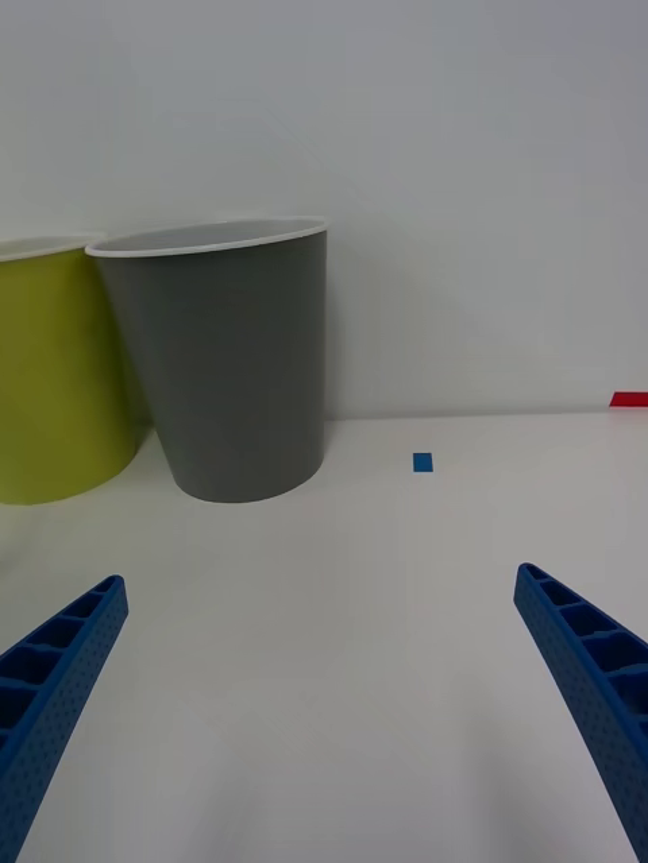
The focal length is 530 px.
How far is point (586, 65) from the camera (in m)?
0.430
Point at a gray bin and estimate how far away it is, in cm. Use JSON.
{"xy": [228, 348], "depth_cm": 42.1}
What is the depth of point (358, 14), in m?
0.447
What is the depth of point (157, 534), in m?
0.480
